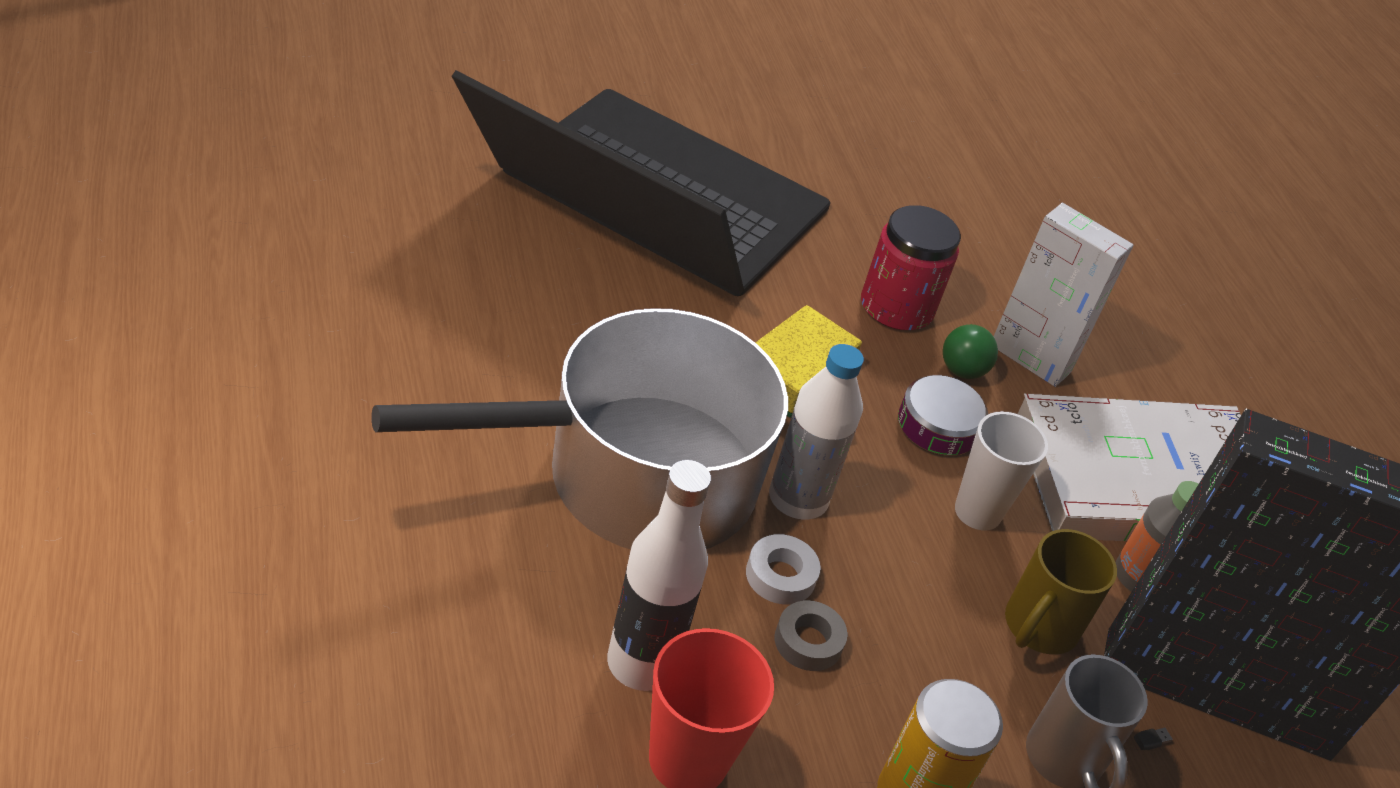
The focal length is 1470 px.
I want to know how far point [964, 476] is from the can near [941, 415]. [meters] Leave out the unit.
Answer: 0.09
What distance separates the bottle near [661, 579] from the camera, in meters? Leave out the unit.
Answer: 1.10
I wonder if point [971, 205] is further away from the camera than the can near [941, 415]. Return a boolean.
Answer: True
Is point [1281, 618] more distant from the camera than 2 m? Return a boolean.
Answer: False
3 m: is point [993, 8] farther than that from the camera? Return a boolean.
Answer: False
Say the depth of point [322, 346]. [meters] Leave out the unit.
Answer: 1.41
